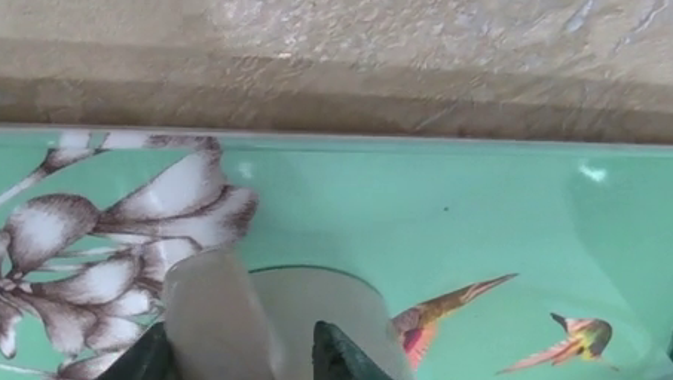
* **farther from viewpoint the point at (x=589, y=79) vs the point at (x=320, y=12):** the point at (x=589, y=79)
* **depth of the point at (x=277, y=88):** 0.154 metres
* **the point at (x=14, y=20) distance from lens:** 0.123 metres
* **the point at (x=425, y=365) depth value:** 0.255 metres
* **distance from camera to the point at (x=214, y=379):** 0.118 metres
* **the point at (x=589, y=79)–the point at (x=595, y=221) distance:** 0.059 metres
* **depth reading for the point at (x=595, y=221):** 0.226 metres
